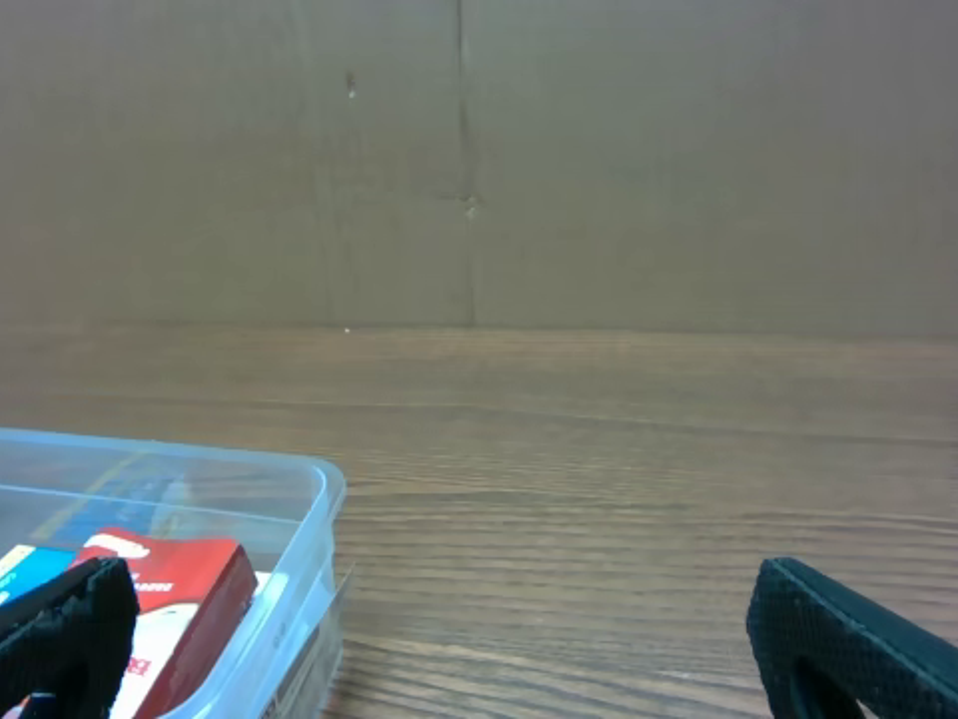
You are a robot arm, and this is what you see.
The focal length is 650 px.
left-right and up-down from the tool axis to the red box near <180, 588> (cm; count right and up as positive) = [-9.7, -11.2]
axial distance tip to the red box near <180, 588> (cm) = 11.5
